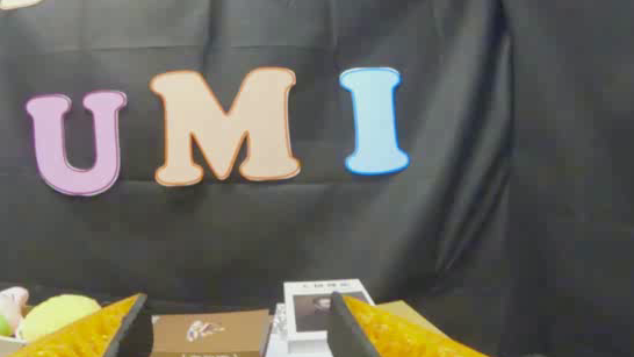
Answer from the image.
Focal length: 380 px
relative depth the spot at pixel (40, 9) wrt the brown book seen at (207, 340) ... 0.27 m
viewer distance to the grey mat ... no grey mat visible
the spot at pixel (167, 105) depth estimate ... 0.96 m
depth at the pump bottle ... not in frame
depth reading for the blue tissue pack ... not visible
